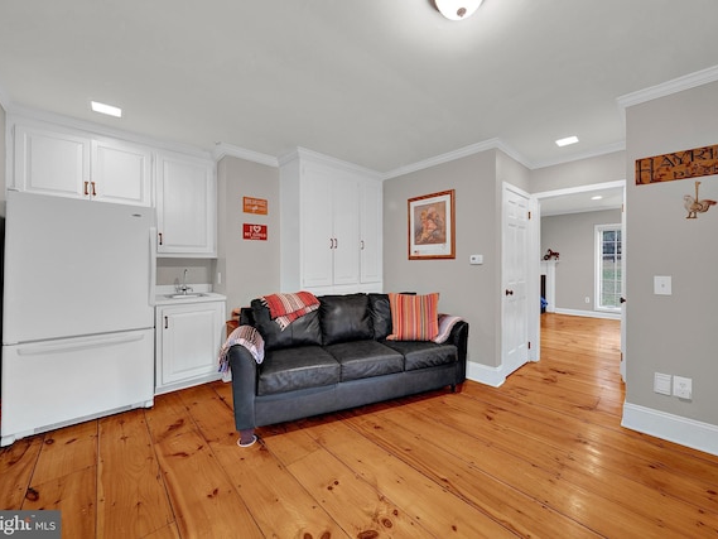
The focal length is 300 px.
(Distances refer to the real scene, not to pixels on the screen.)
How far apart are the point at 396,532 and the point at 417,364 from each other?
1.39 metres

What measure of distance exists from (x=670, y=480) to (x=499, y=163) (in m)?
2.73

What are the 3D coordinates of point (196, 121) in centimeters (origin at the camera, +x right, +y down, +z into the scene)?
(-143, -131, 279)

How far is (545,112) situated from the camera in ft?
7.94

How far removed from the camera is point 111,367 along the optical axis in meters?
2.53

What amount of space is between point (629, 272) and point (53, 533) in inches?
148

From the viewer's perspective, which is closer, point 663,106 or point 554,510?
point 554,510

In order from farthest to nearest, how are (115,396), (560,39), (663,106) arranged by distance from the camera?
(115,396), (663,106), (560,39)

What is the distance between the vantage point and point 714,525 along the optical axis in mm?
1322

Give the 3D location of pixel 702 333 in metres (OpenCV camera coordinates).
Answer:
(2.33, 0.44, 1.90)

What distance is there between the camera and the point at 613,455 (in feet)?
6.15

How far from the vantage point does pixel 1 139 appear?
247 cm

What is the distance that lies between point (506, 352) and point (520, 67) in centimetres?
264

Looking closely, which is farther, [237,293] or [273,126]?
[237,293]

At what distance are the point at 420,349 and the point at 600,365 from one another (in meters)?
2.55

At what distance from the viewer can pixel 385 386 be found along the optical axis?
8.48 ft

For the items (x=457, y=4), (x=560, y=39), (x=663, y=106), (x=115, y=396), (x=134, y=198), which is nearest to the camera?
(x=457, y=4)

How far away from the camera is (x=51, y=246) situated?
2.32 m

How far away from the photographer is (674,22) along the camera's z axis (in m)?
1.48

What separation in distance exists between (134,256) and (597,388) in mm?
4439

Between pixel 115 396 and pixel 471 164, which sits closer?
pixel 115 396

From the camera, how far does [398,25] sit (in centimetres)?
160

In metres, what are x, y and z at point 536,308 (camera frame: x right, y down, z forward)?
(2.31, 0.50, 3.75)
